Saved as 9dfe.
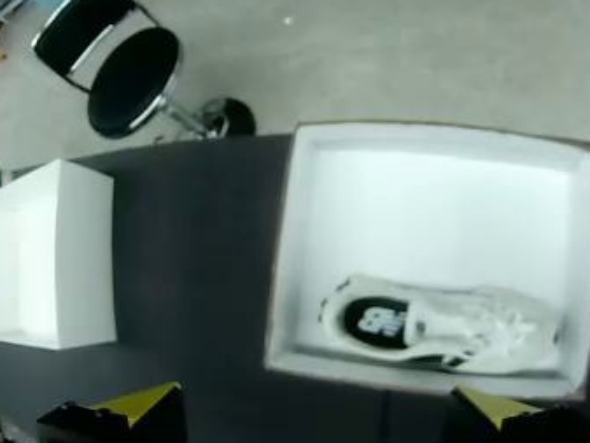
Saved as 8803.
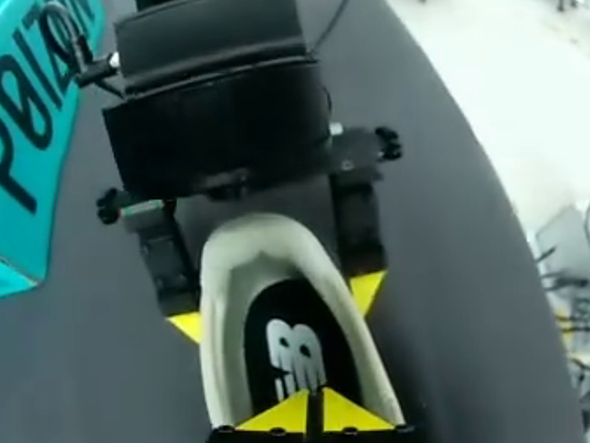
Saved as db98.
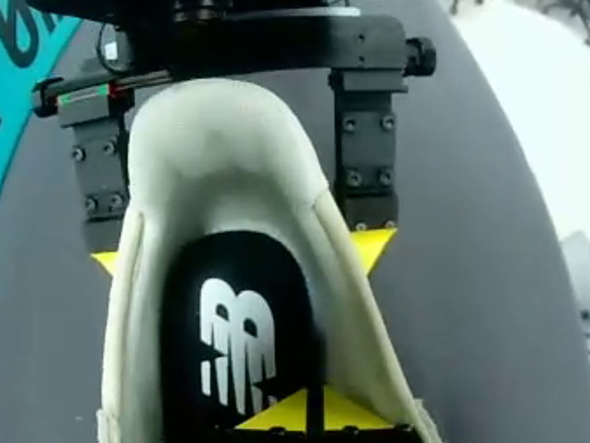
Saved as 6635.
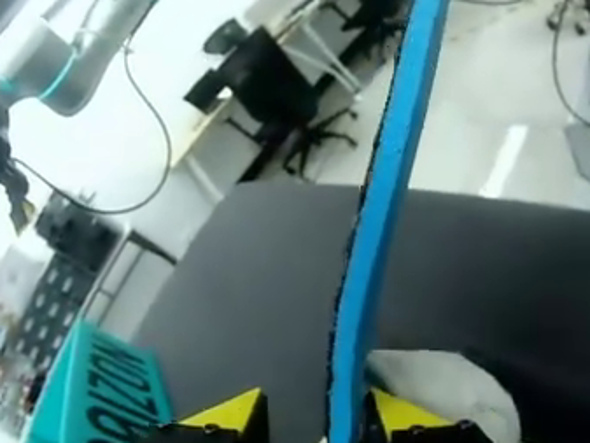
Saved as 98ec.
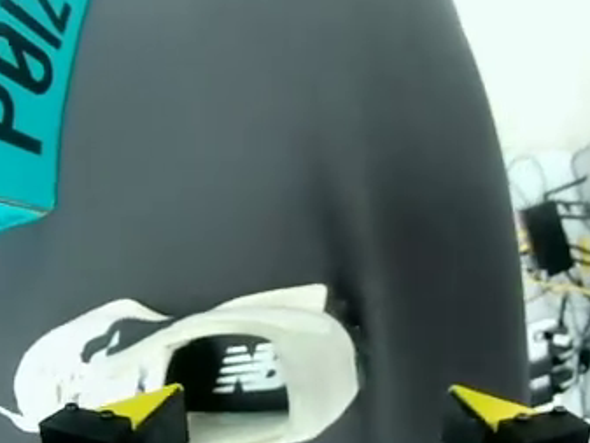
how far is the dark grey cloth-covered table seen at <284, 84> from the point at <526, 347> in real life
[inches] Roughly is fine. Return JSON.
{"result_in": 11}
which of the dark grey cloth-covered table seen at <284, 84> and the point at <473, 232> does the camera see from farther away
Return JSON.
{"result": "dark grey cloth-covered table seen at <284, 84>"}
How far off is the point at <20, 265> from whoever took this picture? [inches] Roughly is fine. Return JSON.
{"result_in": 12}
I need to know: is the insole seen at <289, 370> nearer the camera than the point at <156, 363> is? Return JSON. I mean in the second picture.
{"result": true}
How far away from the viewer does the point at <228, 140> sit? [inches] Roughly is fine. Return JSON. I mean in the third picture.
{"result_in": 4}
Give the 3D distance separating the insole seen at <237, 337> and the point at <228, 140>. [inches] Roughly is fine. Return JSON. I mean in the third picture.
{"result_in": 3}
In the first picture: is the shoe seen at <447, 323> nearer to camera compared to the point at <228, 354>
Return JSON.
{"result": true}
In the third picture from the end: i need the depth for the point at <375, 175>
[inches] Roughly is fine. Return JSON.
{"result_in": 5}
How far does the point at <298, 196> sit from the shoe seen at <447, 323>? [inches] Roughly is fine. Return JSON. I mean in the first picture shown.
{"result_in": 9}
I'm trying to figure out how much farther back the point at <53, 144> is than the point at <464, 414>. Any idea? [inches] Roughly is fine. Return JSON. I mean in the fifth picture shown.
{"result_in": 8}
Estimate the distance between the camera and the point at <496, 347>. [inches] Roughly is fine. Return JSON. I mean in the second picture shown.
{"result_in": 9}
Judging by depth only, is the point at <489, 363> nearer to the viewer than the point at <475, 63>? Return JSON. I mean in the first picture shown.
{"result": true}
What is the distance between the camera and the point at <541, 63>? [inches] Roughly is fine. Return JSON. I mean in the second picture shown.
{"result_in": 62}
